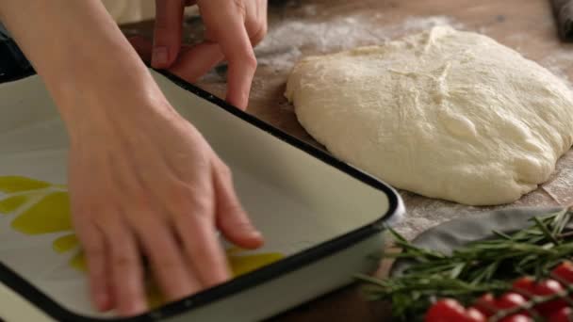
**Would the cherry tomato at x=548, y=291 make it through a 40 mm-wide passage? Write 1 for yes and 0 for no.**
1

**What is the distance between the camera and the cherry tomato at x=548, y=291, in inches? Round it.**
37 in

